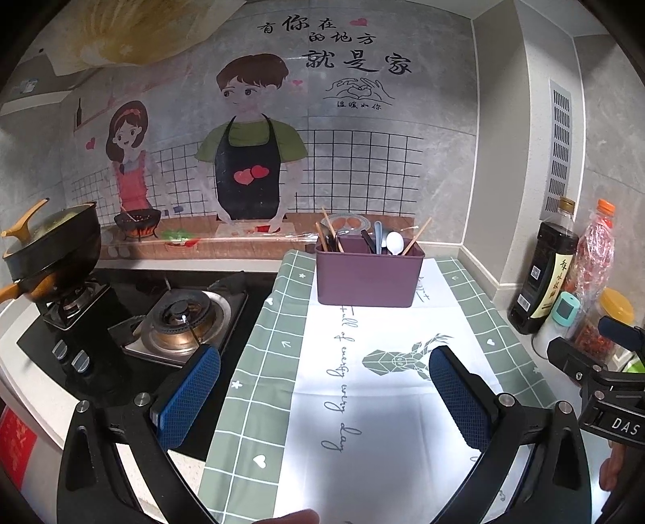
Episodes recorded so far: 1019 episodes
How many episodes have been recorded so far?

So far, 1019 episodes have been recorded.

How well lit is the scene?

The scene is brightly and fairly evenly lit, so the objects are easy to make out.

distance camera the purple utensil caddy located at [369, 276]
[centimeters] Reply in plain English.

The camera is 42cm from the purple utensil caddy located at [369, 276].

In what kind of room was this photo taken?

A home kitchen

Need depth of the green-and-white cloth located at [362, 403] from the camera. [centimeters] Reply in plain English.

I'd say 28cm.

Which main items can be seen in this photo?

There is a wok on a gas stove, a purple holder of utensils, a green and white mat, and a group of bottles and jars.

